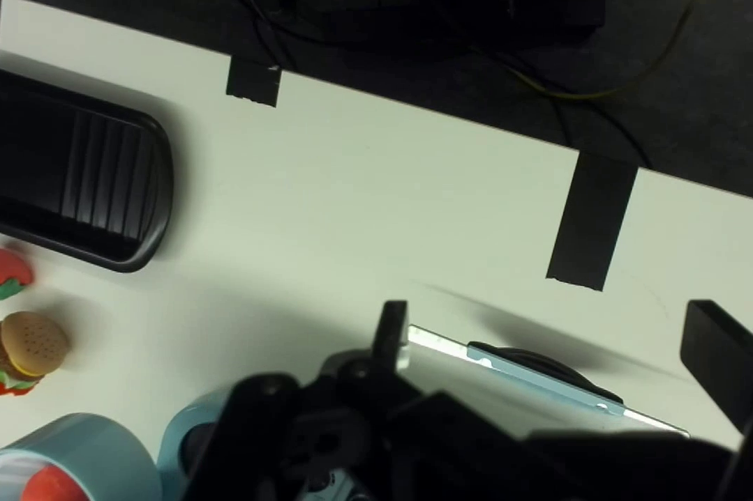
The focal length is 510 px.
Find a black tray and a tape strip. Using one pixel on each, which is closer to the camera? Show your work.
Black tray: pixel (100, 170), depth ≈ 49.6 cm
Tape strip: pixel (593, 220), depth ≈ 43.7 cm
Compare the depths: 43.7 < 49.6
Answer: tape strip
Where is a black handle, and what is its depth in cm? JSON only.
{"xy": [548, 362], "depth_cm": 46.0}
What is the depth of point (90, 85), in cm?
49.3
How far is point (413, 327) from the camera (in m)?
0.48
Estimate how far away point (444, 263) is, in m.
0.47
